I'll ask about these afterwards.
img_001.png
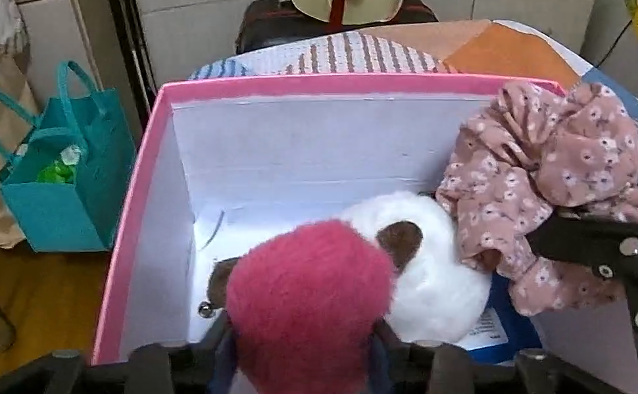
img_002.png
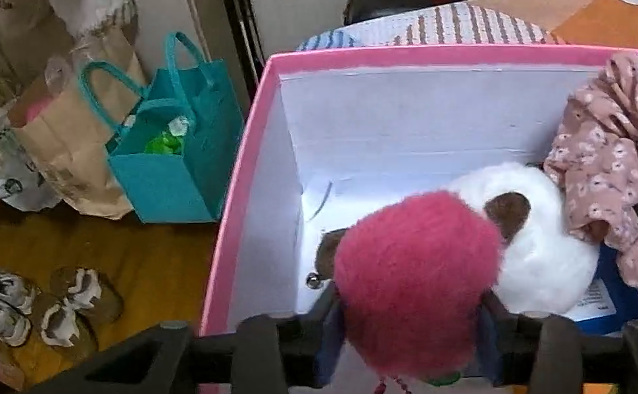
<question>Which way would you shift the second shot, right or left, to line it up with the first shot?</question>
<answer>Left</answer>
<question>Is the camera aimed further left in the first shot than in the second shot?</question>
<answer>No</answer>
